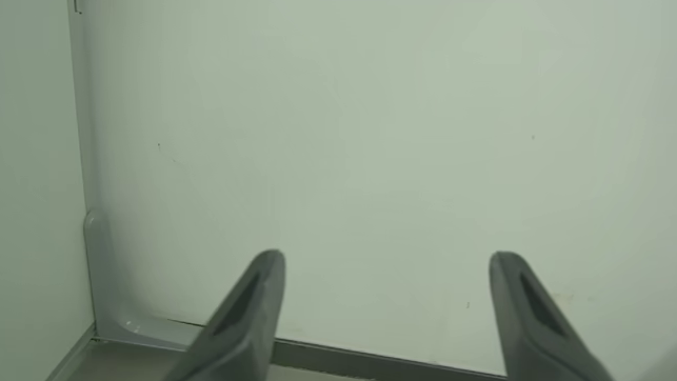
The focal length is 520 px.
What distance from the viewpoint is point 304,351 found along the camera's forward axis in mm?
785

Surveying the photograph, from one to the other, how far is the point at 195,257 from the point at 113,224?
12.0cm

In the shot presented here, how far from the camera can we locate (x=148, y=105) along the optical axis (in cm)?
66.7

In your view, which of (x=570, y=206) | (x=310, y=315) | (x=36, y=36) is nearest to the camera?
(x=36, y=36)

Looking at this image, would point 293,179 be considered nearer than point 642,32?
No

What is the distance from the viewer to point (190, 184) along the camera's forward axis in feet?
2.301

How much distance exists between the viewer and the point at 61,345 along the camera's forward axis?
0.660 m

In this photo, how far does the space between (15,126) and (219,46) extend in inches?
9.03

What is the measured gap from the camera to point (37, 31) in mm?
546

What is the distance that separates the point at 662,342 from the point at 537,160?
0.364 m

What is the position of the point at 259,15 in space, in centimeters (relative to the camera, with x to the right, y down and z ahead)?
(-8.6, -19.6, 61.0)

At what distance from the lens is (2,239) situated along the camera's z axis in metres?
0.534

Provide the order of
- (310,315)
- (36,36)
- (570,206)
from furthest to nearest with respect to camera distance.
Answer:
(310,315) > (570,206) > (36,36)

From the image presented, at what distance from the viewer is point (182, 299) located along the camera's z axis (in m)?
0.777

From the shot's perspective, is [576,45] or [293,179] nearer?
[576,45]

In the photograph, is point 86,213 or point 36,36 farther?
point 86,213

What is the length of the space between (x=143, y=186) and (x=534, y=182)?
0.515 m

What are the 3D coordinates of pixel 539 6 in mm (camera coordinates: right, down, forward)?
(223, -203, 565)

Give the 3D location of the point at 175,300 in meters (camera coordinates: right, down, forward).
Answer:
(-0.244, 0.167, 0.780)

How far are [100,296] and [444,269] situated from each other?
479 millimetres

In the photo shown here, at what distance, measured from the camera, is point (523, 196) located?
648 mm

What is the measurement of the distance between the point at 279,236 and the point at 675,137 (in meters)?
0.524

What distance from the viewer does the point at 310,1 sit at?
59.8 cm
